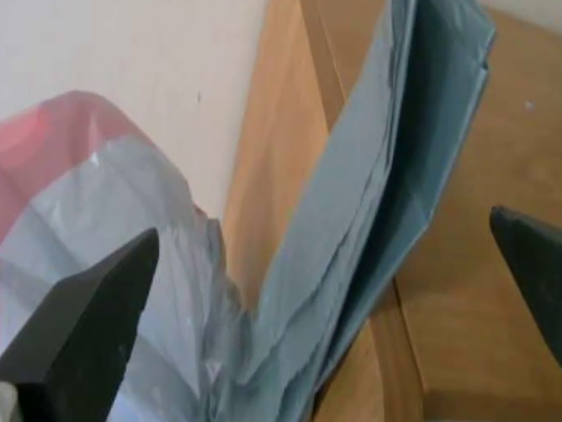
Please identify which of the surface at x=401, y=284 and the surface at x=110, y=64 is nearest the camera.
the surface at x=401, y=284
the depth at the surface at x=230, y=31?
approximately 41.8 cm
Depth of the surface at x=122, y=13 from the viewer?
approximately 39.8 cm
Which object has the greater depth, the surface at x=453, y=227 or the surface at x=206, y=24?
the surface at x=206, y=24
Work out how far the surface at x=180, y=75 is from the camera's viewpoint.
approximately 43.7 cm
